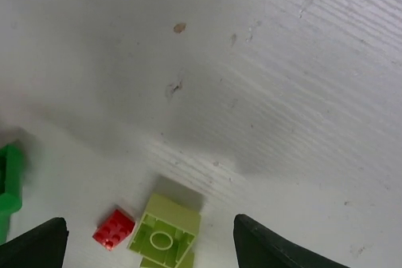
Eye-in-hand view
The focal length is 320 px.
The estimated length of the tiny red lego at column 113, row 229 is 2.7 cm.
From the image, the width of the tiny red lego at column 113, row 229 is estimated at 1.7 cm.
